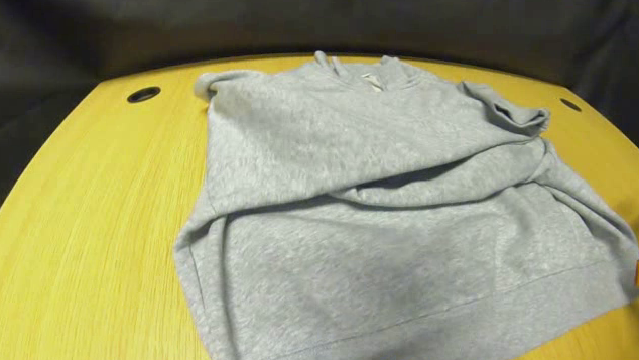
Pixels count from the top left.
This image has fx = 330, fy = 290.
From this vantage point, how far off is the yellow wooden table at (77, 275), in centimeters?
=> 18.3
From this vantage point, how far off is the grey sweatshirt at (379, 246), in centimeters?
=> 20.9
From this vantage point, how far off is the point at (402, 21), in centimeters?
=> 49.4
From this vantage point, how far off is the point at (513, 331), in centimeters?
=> 15.9
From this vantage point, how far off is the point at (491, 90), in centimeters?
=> 33.8
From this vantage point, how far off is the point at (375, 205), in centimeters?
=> 23.2
